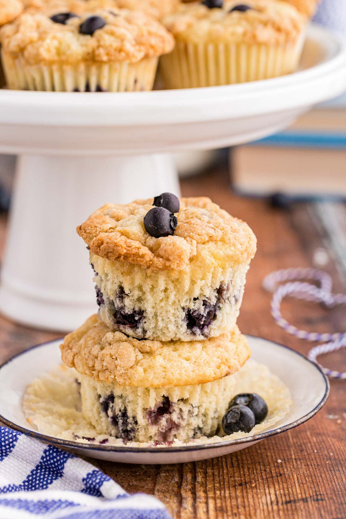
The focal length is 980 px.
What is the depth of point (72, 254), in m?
0.534
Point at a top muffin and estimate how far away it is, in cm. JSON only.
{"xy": [168, 267], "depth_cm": 36.9}
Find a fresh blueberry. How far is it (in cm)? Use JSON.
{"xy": [251, 404], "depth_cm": 40.2}
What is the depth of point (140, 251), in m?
0.369
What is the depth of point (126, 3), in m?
0.530
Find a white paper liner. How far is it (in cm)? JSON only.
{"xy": [70, 422], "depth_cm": 40.5}
